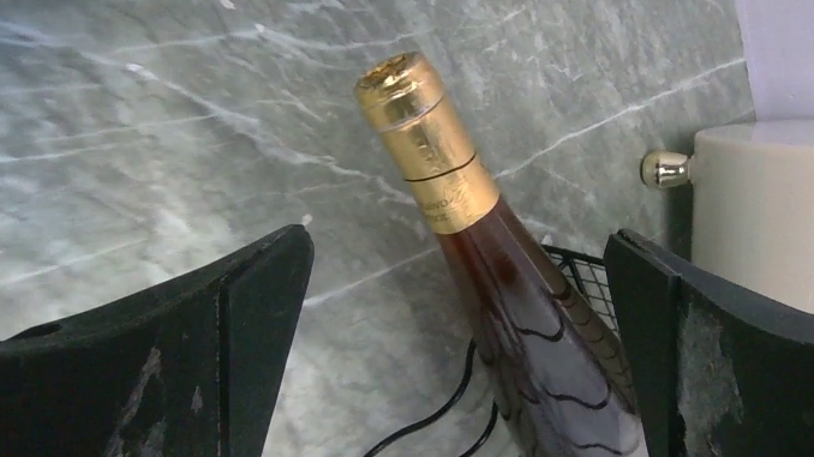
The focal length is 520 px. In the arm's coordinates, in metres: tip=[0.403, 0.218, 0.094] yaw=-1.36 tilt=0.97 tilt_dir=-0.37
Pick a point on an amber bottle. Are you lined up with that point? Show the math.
Amber bottle: at (551, 356)
Going straight down, the gripper lands at: (338, 202)
Offset right in the image ≈ 0.067 m
Offset up in the image ≈ -0.064 m
Image right, in the arm's axes = (cos(yaw), sin(yaw)) = (cos(-1.36), sin(-1.36)) = (0.209, -0.978)
Image up, in the arm's axes = (-sin(yaw), cos(yaw)) = (0.978, 0.209)
Move = offset right · image right + offset up · image up = 0.067 · (0.209, -0.978) + (-0.064) · (0.978, 0.209) = (-0.049, -0.079) m
Target = tip + move = (0.403, 0.218) + (-0.049, -0.079) = (0.354, 0.139) m
Length of the move = √((-0.049)² + (-0.079)²) = 0.093 m
Lined up (within 0.02 m)? 0.093 ≥ 0.02, so no
